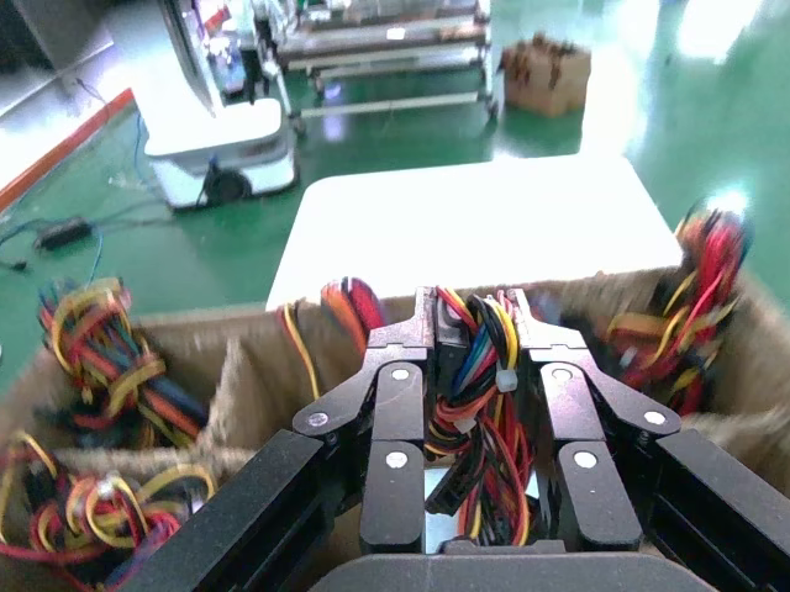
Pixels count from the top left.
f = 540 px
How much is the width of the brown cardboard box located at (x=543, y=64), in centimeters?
42 centimeters
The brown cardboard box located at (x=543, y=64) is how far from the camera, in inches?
96 inches
